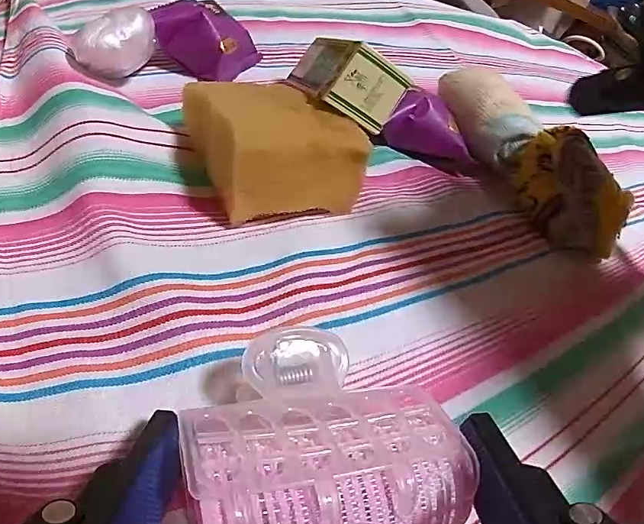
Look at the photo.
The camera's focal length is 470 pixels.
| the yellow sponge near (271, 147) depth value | 160 millimeters |
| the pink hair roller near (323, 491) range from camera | 88 millimeters |
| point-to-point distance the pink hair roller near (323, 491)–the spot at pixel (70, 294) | 100 millimeters |
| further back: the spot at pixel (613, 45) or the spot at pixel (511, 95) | the spot at pixel (613, 45) |
